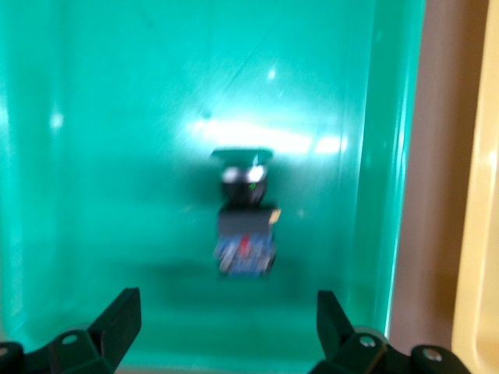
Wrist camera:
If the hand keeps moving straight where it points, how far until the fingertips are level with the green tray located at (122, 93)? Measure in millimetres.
55 millimetres
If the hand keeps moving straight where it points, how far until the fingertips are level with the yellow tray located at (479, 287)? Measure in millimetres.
24 millimetres
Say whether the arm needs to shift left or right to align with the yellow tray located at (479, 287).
right
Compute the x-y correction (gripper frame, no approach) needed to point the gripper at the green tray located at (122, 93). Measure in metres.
0.076 metres to the left; 0.119 metres up
